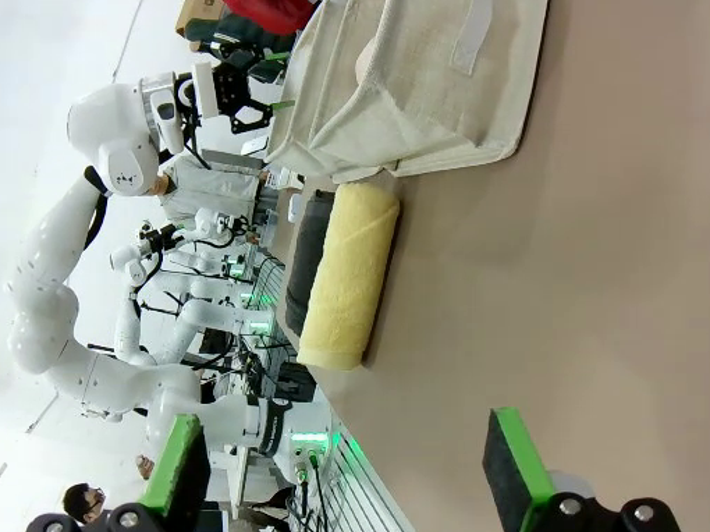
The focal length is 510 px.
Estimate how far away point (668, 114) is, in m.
0.231
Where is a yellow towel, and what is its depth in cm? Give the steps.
Pixel: (344, 298)
Endpoints: (327, 368), (372, 185)
Size in the image = √((372 − 327)² + (368 − 185)²) = 188 px
Actual size ≈ 21.1 cm
Distance = focal length × actual size / size in the image = 510 × 21.1 / 188 = 57.2 cm
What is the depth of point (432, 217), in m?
0.499
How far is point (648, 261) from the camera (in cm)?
23.7
